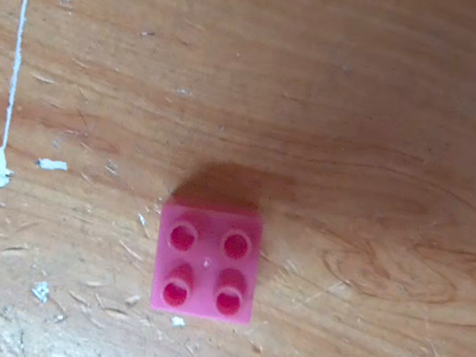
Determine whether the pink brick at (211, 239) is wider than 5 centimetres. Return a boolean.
False

